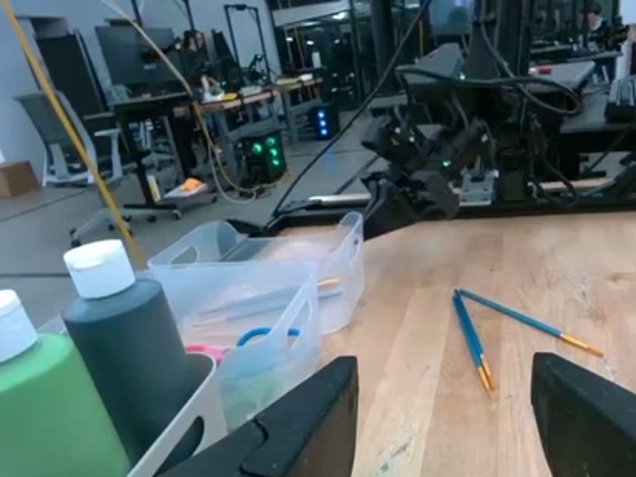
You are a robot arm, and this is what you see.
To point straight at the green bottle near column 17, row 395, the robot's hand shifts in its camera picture down.
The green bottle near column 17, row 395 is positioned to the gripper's left.
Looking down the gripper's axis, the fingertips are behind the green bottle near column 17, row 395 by 2.7 inches.
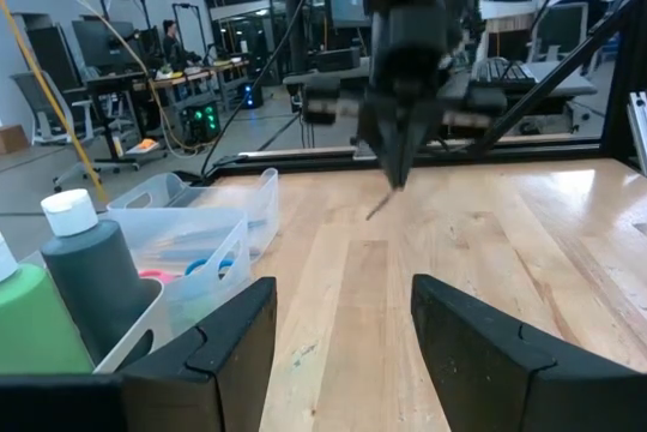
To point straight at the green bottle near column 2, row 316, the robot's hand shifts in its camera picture down.
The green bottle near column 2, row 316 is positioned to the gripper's left.
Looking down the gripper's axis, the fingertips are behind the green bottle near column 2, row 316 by 2.6 inches.
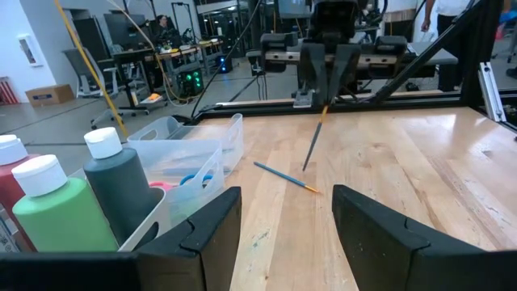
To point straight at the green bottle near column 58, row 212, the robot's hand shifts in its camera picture down.
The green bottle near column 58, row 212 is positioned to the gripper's left.
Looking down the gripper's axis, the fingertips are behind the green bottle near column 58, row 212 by 2.6 inches.
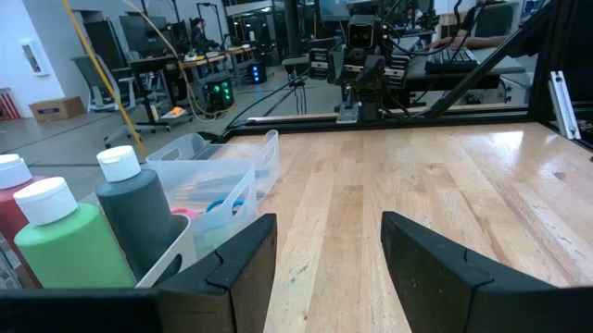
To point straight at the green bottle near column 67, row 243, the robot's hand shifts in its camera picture down.
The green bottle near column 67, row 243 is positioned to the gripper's left.
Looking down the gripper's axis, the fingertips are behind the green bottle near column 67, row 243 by 2.6 inches.
